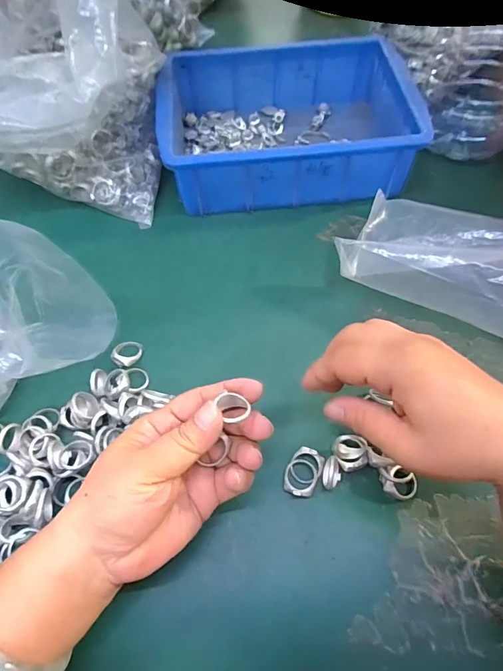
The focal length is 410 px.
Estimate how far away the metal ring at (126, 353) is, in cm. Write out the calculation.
Edges: (110, 355), (142, 355)
True size ≈ 2.6 cm
Size in pixels = 142 - 110 = 32 px
Depth = focal length × true size / size in pixels = 410 × 2.6 / 32 = 33.3 cm
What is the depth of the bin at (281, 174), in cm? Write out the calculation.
Edges: (155, 136), (428, 109)
True size ≈ 28.4 cm
Size in pixels = √((428 - 155)² + (136 - 109)²) = 274 px
Depth = focal length × true size / size in pixels = 410 × 28.4 / 274 = 42.5 cm
